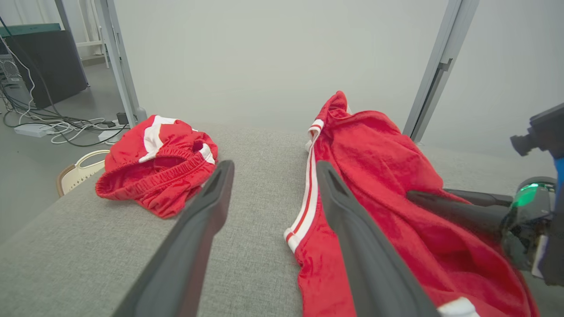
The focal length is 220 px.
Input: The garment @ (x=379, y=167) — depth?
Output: ~0.232 metres.
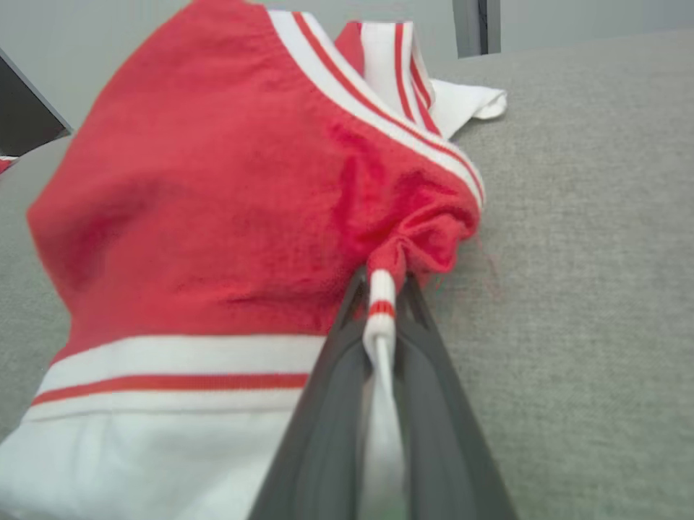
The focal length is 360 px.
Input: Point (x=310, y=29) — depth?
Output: ~0.121 metres.
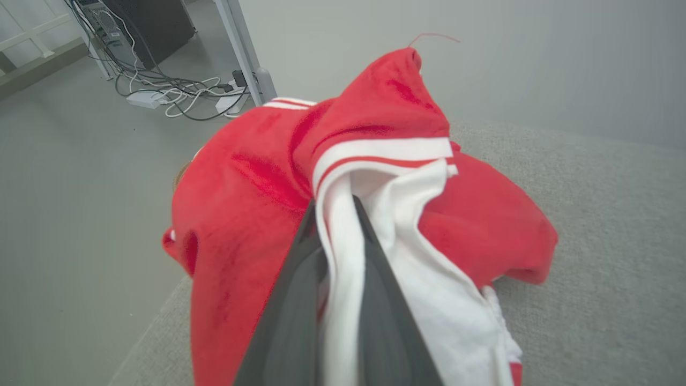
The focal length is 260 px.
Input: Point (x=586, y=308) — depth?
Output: ~0.130 metres.
